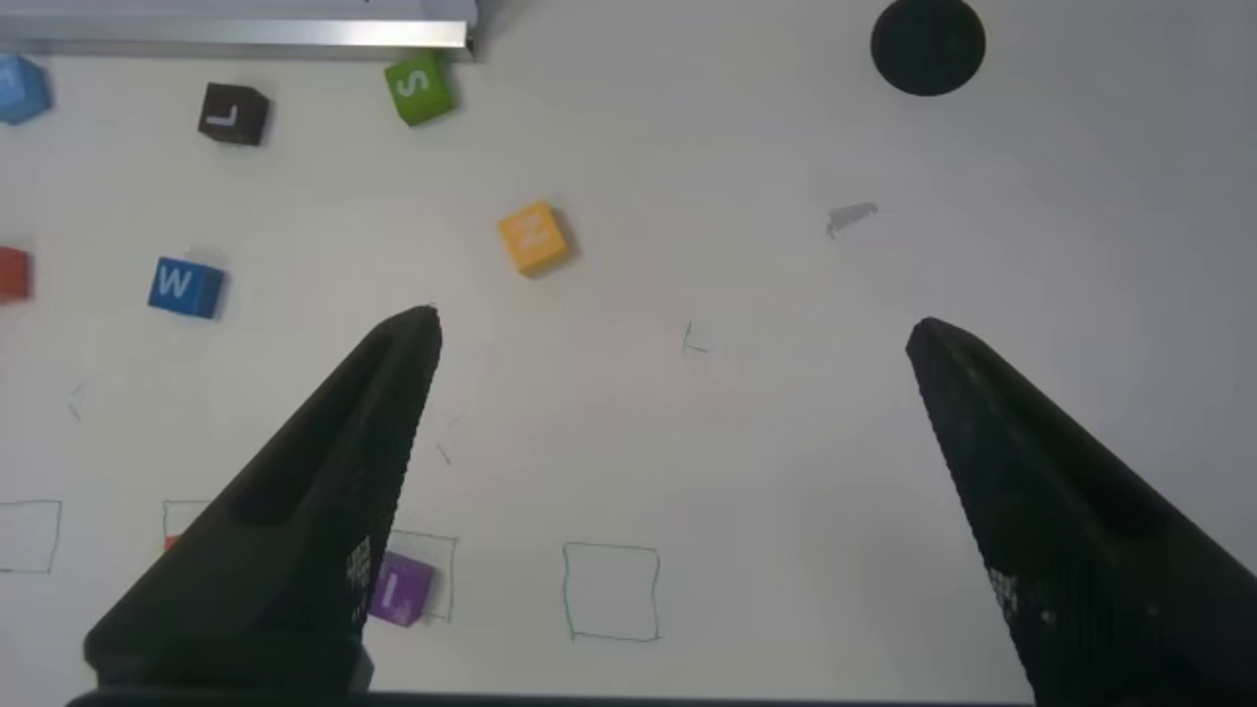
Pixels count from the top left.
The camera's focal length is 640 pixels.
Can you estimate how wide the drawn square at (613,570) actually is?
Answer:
Roughly 4.7 centimetres.
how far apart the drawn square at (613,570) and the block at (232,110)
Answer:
Roughly 33.4 centimetres.
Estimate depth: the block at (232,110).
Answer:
Roughly 36.0 centimetres.
